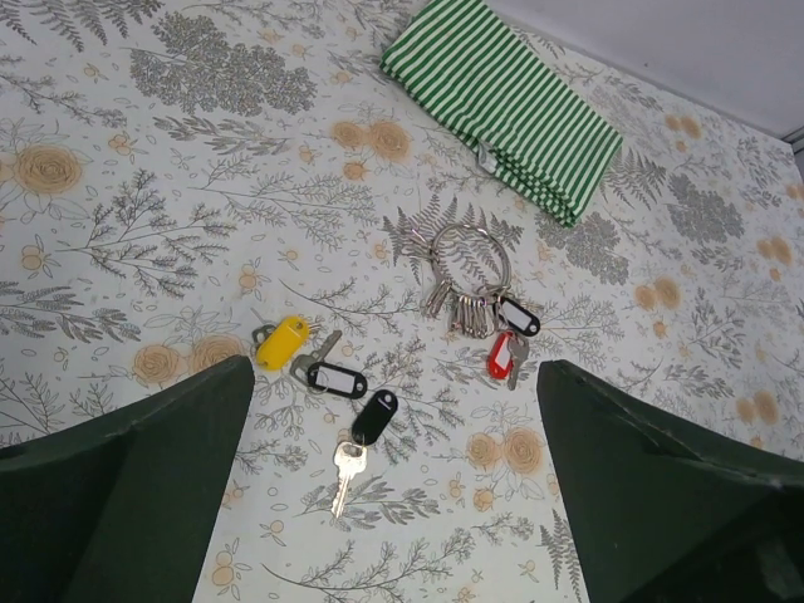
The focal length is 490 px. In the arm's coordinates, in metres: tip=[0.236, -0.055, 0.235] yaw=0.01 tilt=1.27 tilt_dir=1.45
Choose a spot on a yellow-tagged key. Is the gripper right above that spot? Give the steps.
Yellow-tagged key: pixel (292, 333)
Spot straight below the gripper: (272, 442)
Gap right in the image ≈ 0.006 m
Gap up in the image ≈ 0.080 m
Image right, in the arm's axes = (cos(yaw), sin(yaw)) = (cos(0.01), sin(0.01)) = (1.000, 0.010)
Image up, in the arm's axes = (-sin(yaw), cos(yaw)) = (-0.010, 1.000)
Move = gap right · image right + gap up · image up = 0.006 · (1.000, 0.010) + 0.080 · (-0.010, 1.000) = (0.005, 0.080) m
Target = tip + move = (0.236, -0.055) + (0.005, 0.080) = (0.241, 0.025) m
Length of the move = √(0.005² + 0.080²) = 0.080 m
Lined up (within 0.02 m)? 0.080 ≥ 0.02, so no
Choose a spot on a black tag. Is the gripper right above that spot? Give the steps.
Black tag: pixel (378, 411)
Spot straight below the gripper: (272, 442)
Gap right in the image ≈ 0.078 m
Gap up in the image ≈ 0.026 m
Image right, in the arm's axes = (cos(yaw), sin(yaw)) = (cos(0.01), sin(0.01)) = (1.000, 0.010)
Image up, in the arm's axes = (-sin(yaw), cos(yaw)) = (-0.010, 1.000)
Move = gap right · image right + gap up · image up = 0.078 · (1.000, 0.010) + 0.026 · (-0.010, 1.000) = (0.078, 0.027) m
Target = tip + move = (0.236, -0.055) + (0.078, 0.027) = (0.314, -0.028) m
Length of the move = √(0.078² + 0.027²) = 0.083 m
Lined up (within 0.02 m)? 0.083 ≥ 0.02, so no
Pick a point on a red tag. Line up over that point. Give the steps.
Red tag: pixel (500, 363)
Spot straight below the gripper: (272, 442)
Gap right in the image ≈ 0.194 m
Gap up in the image ≈ 0.076 m
Image right, in the arm's axes = (cos(yaw), sin(yaw)) = (cos(0.01), sin(0.01)) = (1.000, 0.010)
Image up, in the arm's axes = (-sin(yaw), cos(yaw)) = (-0.010, 1.000)
Move = gap right · image right + gap up · image up = 0.194 · (1.000, 0.010) + 0.076 · (-0.010, 1.000) = (0.193, 0.078) m
Target = tip + move = (0.236, -0.055) + (0.193, 0.078) = (0.429, 0.023) m
Length of the move = √(0.193² + 0.078²) = 0.208 m
Lined up already (within 0.02 m)? 0.208 ≥ 0.02, so no
